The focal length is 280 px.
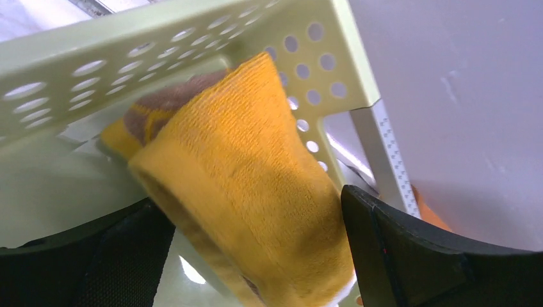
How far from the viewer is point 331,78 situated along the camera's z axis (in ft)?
0.434

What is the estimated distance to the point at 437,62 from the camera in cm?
13.3

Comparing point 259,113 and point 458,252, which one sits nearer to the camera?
point 458,252

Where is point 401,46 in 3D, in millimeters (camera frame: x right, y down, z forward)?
(61, -53, 133)

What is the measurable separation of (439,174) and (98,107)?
23.9cm

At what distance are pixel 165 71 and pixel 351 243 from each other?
12.0cm

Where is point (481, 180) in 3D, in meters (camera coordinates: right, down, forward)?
(0.156, 0.018, 0.206)

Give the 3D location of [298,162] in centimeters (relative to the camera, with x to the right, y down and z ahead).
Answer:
(1.1, 0.2, 11.8)

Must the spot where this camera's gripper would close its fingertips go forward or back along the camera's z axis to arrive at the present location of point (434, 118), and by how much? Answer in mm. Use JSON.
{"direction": "forward", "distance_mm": 19}

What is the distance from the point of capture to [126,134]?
0.360 ft

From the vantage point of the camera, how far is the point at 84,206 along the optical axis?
0.124 meters

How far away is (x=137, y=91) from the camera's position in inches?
5.27

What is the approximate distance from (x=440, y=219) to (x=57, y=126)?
0.338 meters

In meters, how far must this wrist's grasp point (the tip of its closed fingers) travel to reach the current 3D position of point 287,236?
0.040

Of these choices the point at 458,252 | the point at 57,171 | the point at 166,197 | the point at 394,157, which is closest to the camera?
the point at 458,252

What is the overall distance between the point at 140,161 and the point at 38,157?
0.061 metres

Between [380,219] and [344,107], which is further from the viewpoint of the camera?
[344,107]

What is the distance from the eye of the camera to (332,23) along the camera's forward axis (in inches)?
4.57

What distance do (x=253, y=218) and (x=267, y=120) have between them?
38 mm

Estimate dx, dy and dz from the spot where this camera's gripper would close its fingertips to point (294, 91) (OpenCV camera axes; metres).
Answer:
(0.018, -0.054, 0.002)

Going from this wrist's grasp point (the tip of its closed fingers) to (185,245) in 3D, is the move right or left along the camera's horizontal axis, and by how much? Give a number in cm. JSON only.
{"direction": "left", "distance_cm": 4.2}

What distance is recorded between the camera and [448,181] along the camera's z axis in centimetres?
22.7

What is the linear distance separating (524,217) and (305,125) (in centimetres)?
20.7

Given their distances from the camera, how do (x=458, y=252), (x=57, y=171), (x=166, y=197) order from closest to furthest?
(x=458, y=252) < (x=166, y=197) < (x=57, y=171)

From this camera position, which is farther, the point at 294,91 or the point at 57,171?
the point at 294,91

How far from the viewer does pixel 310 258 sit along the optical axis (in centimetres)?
12.0

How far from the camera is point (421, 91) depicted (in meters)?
0.154
